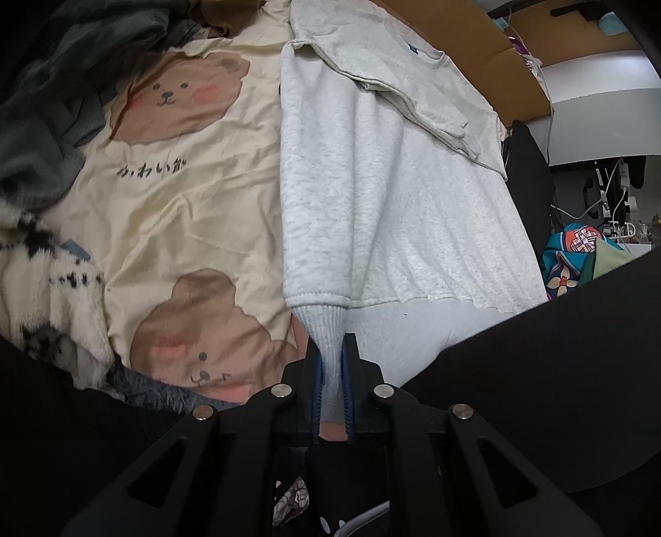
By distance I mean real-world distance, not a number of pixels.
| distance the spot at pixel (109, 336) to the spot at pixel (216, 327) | 138 mm |
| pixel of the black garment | (528, 177) |
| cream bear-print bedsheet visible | 1 |
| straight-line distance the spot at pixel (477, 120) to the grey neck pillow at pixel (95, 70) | grey neck pillow not visible |
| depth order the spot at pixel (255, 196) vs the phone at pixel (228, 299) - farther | no phone visible |
